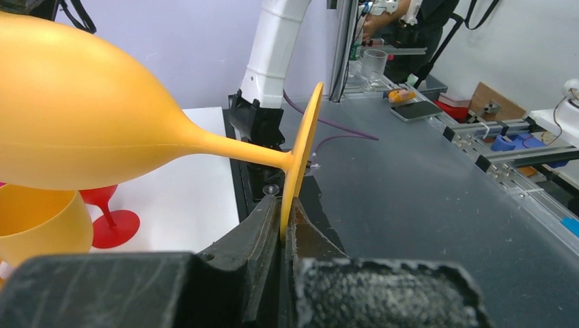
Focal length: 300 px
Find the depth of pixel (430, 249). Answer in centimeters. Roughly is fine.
47cm.
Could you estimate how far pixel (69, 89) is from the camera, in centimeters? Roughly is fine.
11cm.
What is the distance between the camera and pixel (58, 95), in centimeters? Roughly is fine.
11cm.
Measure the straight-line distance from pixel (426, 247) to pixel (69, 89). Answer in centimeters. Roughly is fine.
50cm.
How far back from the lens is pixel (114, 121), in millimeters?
119mm.
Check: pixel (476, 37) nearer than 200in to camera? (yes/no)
Yes.
